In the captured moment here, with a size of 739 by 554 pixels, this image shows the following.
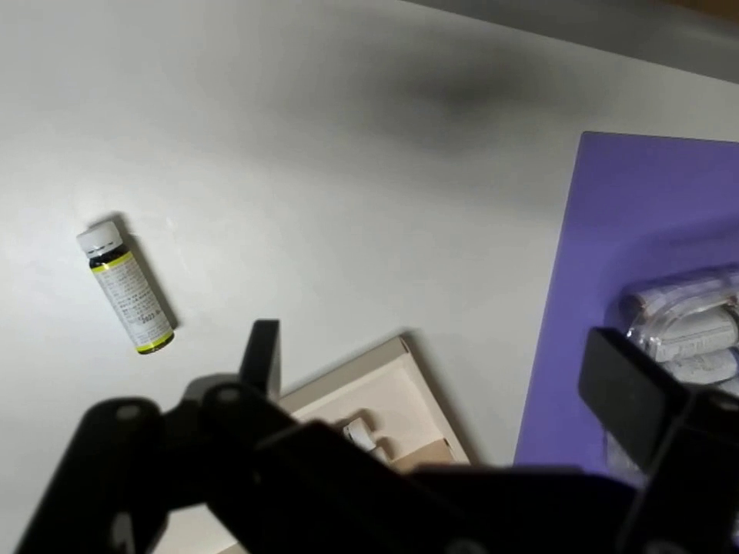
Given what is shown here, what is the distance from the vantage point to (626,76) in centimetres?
34.7

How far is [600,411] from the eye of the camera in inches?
6.09

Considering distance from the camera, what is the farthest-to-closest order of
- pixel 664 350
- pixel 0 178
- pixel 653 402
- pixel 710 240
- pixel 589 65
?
pixel 710 240
pixel 664 350
pixel 589 65
pixel 0 178
pixel 653 402

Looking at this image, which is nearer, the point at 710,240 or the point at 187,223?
the point at 187,223

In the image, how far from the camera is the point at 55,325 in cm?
33.0

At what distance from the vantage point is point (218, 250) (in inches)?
13.15

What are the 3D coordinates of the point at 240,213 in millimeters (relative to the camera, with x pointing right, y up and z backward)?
(-77, 38, -330)

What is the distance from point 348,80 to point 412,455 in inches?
10.01

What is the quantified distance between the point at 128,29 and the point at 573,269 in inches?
11.90

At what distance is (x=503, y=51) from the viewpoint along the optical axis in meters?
0.329

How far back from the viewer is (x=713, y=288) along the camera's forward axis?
0.388 m

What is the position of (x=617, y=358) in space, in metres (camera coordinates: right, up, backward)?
(0.062, -0.020, -0.146)

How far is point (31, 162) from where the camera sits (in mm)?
301

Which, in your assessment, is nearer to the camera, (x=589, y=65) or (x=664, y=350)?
(x=589, y=65)

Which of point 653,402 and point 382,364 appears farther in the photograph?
point 382,364

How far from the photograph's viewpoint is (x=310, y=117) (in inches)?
12.62

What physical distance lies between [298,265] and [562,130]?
179 millimetres

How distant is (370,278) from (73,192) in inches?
7.14

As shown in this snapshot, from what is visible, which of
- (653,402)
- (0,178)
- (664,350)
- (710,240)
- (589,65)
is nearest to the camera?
(653,402)

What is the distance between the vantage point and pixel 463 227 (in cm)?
35.8

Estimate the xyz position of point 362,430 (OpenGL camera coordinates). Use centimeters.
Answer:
(-0.5, -10.2, -37.4)

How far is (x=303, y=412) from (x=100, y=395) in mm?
130

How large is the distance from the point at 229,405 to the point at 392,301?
0.259 metres
